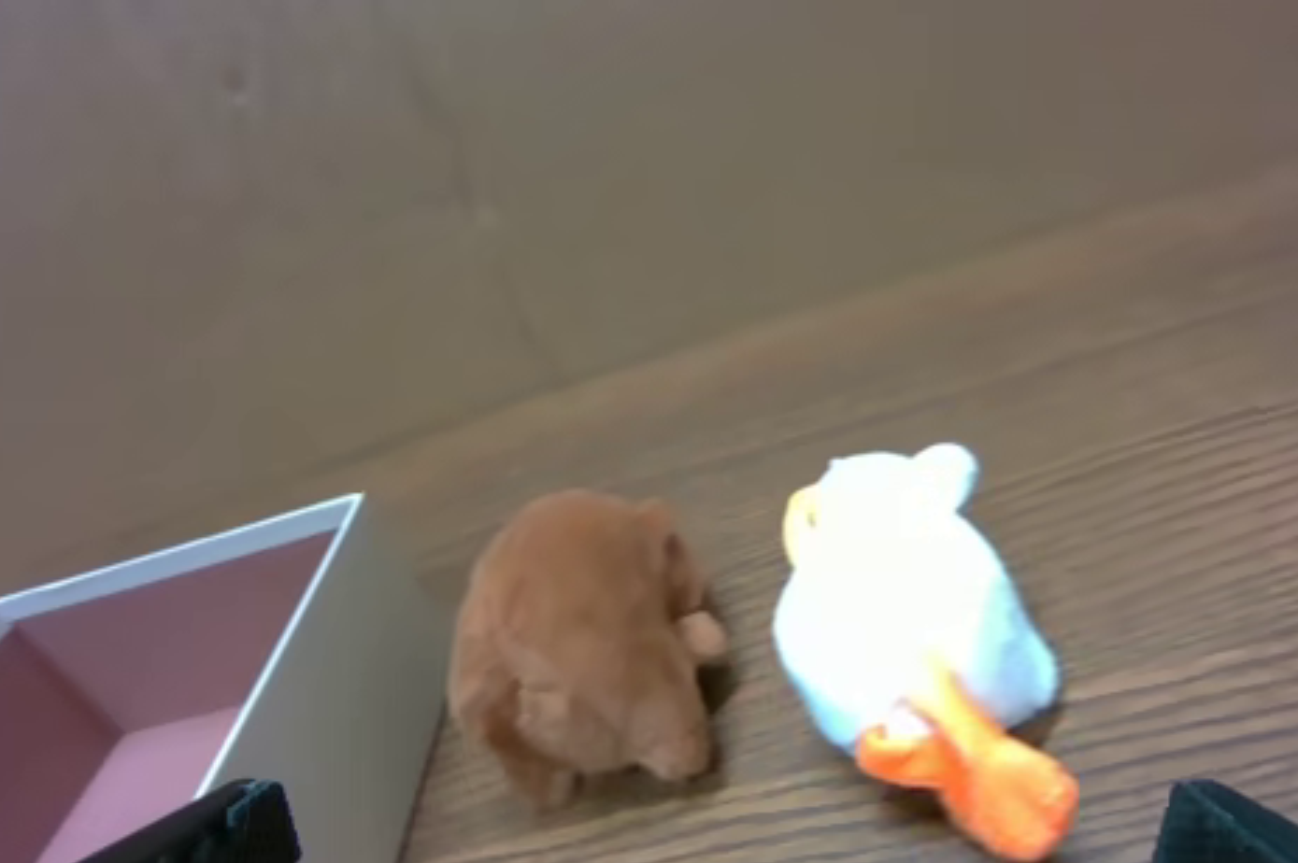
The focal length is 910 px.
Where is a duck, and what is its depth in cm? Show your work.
Location: (918, 659)
Edge pixels: (808, 711), (1032, 622)
Apparent span = √((1032 - 808)² + (711 - 622)²) = 241 px
Actual span ≈ 7.3 cm
Depth = focal length · actual span / apparent span = 910 · 7.3 / 241 = 27.6 cm
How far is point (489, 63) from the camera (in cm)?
52.1
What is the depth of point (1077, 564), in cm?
34.1
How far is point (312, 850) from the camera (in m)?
0.28
